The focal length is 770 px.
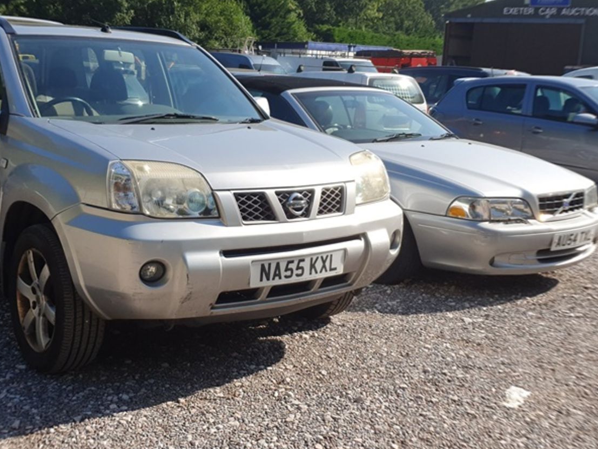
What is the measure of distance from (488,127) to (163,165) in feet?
23.2

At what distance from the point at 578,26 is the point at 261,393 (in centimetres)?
3586

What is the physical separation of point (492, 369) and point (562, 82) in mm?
6227

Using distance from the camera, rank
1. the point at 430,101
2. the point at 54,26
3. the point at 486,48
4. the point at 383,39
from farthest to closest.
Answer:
the point at 383,39 → the point at 486,48 → the point at 430,101 → the point at 54,26

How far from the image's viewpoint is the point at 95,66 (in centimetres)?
427

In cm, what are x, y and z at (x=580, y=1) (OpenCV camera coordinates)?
(1250, -997, 3537)

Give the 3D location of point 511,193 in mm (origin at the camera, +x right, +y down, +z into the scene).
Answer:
(1454, -218, 5440)

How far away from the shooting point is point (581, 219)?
5.74 metres

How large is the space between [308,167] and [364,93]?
132 inches

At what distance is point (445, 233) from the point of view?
211 inches

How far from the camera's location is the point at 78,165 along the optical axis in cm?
339

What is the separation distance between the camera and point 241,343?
14.0 ft

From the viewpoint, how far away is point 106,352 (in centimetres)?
399

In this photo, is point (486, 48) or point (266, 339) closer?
point (266, 339)

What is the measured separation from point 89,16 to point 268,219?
45.2 meters

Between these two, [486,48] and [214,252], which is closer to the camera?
[214,252]

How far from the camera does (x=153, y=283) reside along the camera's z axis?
321cm

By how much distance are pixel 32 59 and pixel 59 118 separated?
19.8 inches

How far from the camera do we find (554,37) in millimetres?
36578

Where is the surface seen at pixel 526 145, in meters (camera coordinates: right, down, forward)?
(2.70, -0.94, 9.42)

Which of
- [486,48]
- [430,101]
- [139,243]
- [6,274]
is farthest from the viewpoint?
[486,48]

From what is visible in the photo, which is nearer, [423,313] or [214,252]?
[214,252]

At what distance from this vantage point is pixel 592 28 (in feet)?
117
